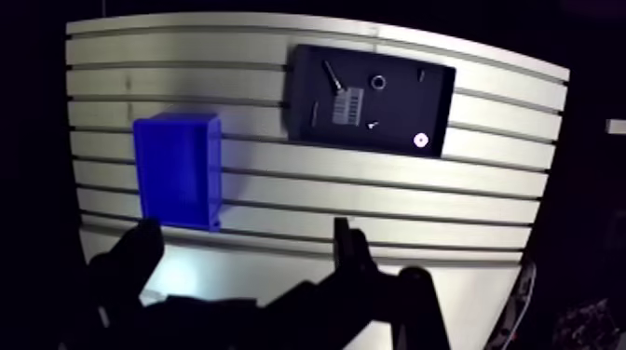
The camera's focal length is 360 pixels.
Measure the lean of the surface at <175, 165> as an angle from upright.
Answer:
roughly 86°
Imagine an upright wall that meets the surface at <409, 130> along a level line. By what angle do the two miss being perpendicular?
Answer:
roughly 2°
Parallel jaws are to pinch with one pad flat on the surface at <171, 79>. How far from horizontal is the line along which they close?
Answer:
roughly 90°
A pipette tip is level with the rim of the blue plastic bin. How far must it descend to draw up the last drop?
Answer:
roughly 71 mm
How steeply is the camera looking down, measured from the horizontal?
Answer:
roughly 71°
